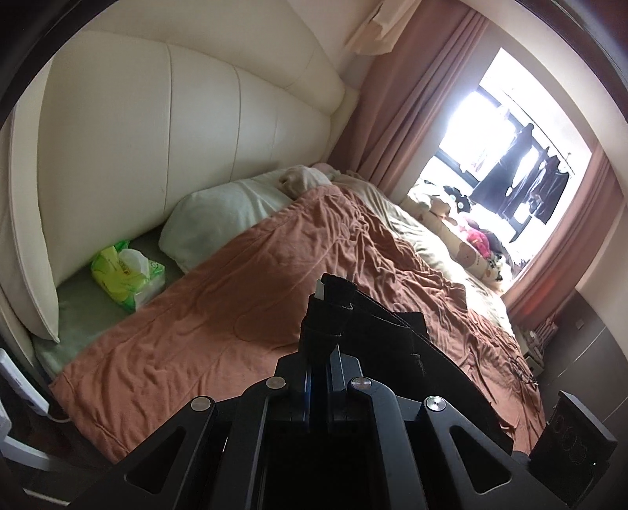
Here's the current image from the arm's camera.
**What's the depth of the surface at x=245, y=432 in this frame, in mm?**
approximately 54 millimetres

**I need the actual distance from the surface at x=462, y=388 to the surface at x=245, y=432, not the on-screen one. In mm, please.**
approximately 145 millimetres

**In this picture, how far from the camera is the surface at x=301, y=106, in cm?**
approximately 77 centimetres

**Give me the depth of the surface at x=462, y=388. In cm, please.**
approximately 13 centimetres

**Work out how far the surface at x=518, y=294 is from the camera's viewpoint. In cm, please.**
approximately 142 centimetres

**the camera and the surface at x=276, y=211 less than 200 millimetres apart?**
no

